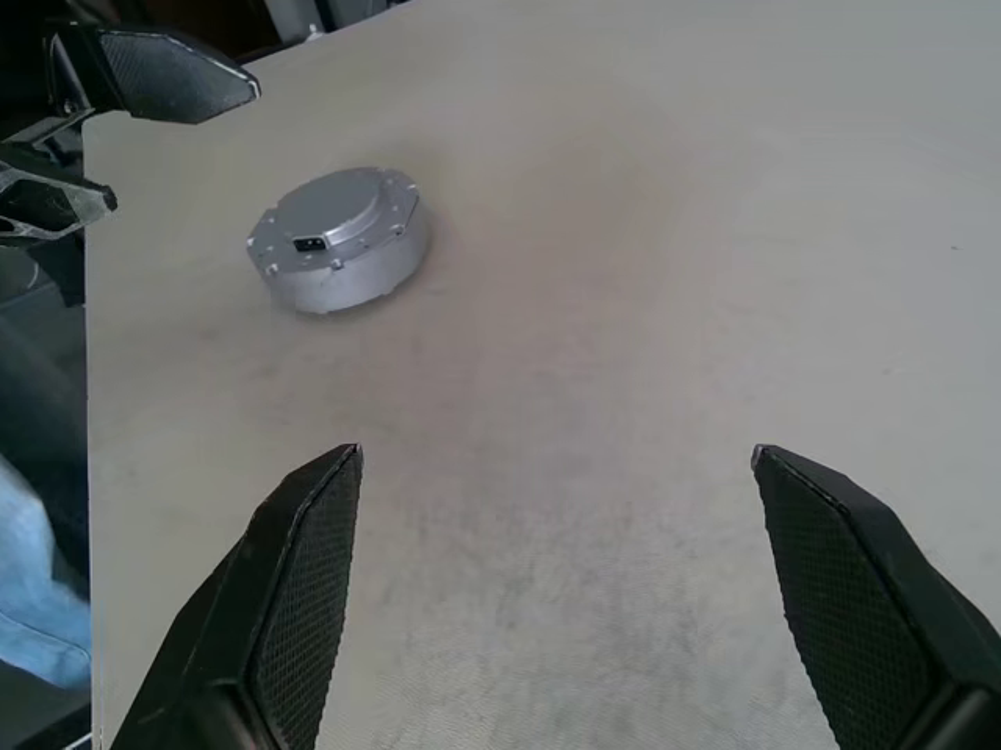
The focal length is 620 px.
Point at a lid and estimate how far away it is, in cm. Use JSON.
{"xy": [349, 208], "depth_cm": 30.6}
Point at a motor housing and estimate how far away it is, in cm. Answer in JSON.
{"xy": [332, 241], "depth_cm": 29.9}
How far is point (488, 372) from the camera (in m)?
0.267
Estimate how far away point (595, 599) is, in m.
0.190
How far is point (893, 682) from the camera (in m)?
0.067
